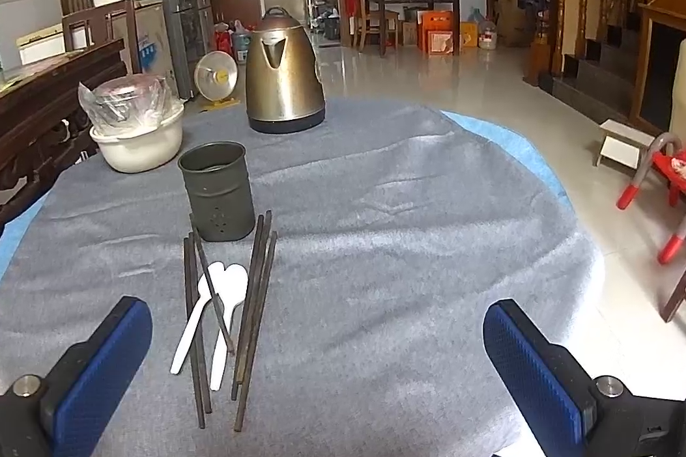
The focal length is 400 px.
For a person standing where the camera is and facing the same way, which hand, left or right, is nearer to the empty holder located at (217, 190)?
Left.
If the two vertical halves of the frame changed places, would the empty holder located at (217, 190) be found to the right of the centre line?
Yes.
